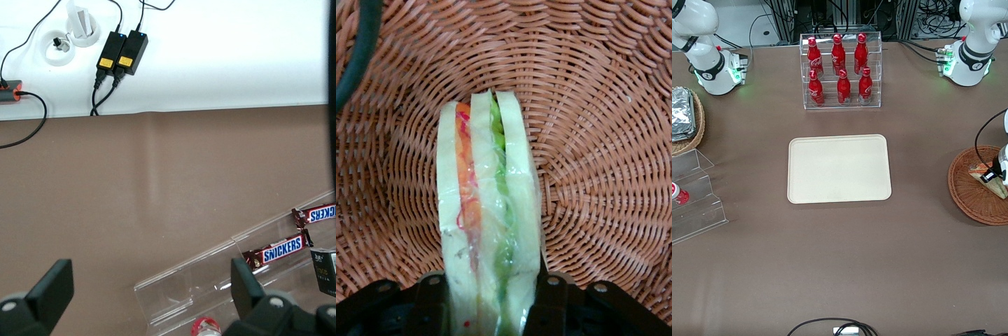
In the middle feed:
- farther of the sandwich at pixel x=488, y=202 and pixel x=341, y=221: pixel x=341, y=221
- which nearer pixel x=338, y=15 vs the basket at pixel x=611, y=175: pixel x=338, y=15
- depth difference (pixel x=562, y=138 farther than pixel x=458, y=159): 49 millimeters
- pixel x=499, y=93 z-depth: 156 millimeters
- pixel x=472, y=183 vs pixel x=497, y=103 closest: pixel x=472, y=183
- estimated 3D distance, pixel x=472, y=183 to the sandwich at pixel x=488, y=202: 12 millimeters
